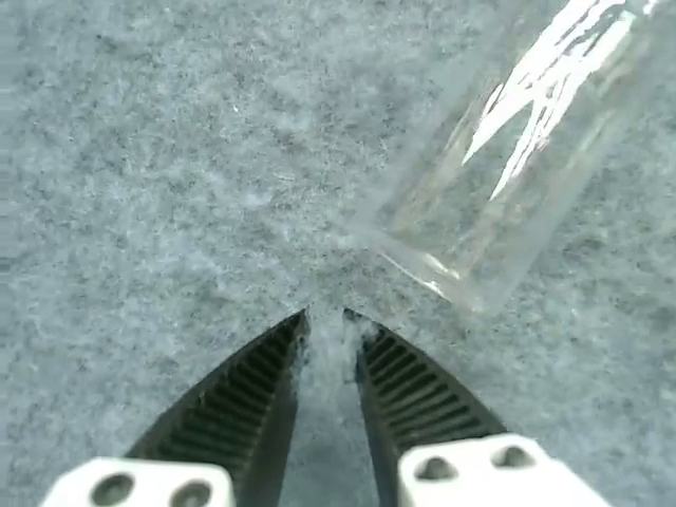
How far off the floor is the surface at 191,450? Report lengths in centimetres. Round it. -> 5 centimetres
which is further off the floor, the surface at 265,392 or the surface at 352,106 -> the surface at 265,392
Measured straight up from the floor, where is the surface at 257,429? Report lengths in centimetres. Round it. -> 4 centimetres
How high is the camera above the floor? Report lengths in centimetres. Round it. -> 13 centimetres
